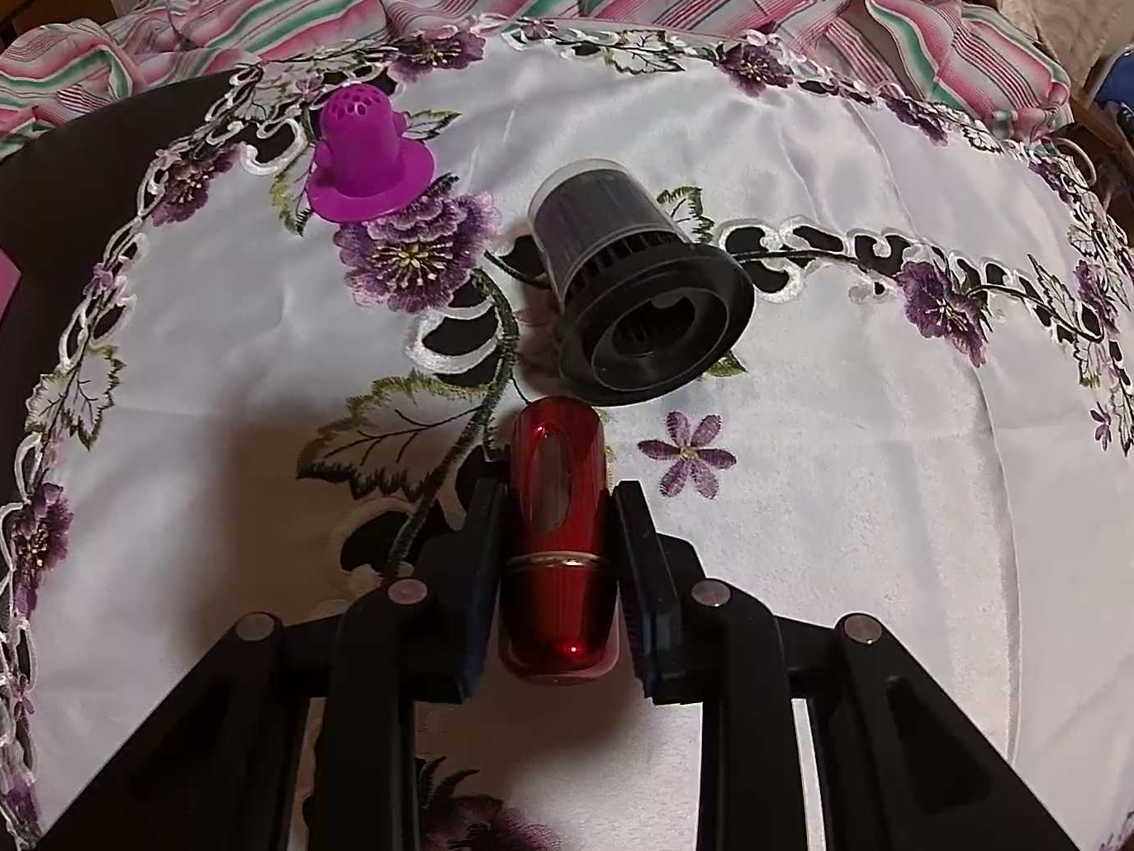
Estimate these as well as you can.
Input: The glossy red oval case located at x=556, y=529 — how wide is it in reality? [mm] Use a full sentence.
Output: To fit around the glossy red oval case located at x=556, y=529, the fingers should spread 21 millimeters.
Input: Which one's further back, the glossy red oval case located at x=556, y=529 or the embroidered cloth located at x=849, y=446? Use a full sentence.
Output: Seen from the camera, of the glossy red oval case located at x=556, y=529 and the embroidered cloth located at x=849, y=446 the further one is the embroidered cloth.
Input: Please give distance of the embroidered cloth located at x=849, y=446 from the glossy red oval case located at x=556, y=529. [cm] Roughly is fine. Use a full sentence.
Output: The distance of the embroidered cloth located at x=849, y=446 from the glossy red oval case located at x=556, y=529 is about 11 centimeters.
